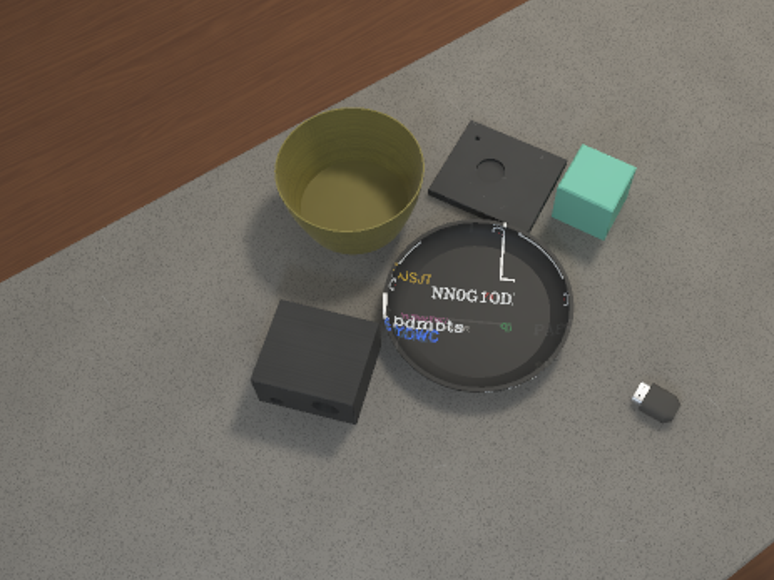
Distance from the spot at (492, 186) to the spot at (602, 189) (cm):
10
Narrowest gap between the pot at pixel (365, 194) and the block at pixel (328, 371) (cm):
6
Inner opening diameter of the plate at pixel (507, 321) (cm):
14
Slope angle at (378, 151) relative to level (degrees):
74
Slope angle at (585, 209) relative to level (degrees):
89
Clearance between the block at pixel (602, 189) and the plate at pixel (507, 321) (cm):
3
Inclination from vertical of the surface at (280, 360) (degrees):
90
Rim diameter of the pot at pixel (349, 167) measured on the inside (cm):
11
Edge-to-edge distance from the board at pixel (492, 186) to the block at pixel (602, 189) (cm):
1
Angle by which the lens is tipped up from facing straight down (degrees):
27
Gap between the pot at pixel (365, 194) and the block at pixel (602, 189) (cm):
11
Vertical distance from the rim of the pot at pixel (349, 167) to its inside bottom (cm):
6
